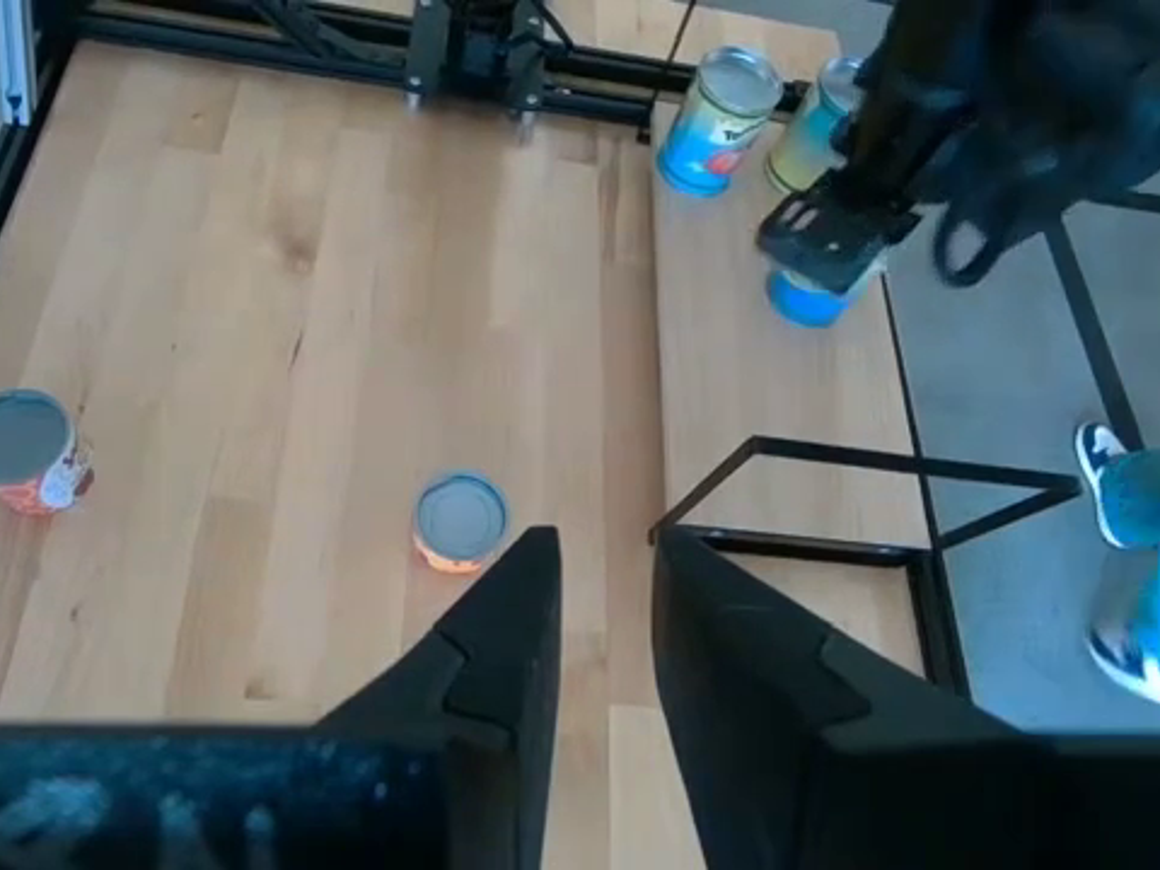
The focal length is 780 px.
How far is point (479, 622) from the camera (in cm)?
7.4
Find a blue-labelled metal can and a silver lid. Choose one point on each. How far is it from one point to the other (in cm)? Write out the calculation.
Blue-labelled metal can: pixel (801, 155), depth ~ 65.0 cm
Silver lid: pixel (738, 76), depth ~ 59.4 cm
Offset across the image ~ 8.0 cm
Depth offset = 65.0 - 59.4 = 5.6 cm
Straight-line distance = sqrt(offset across the image**2 + depth offset**2) = sqrt(8.0**2 + 5.6**2) = 9.8 cm
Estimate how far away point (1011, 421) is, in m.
1.799
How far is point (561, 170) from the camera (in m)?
0.715
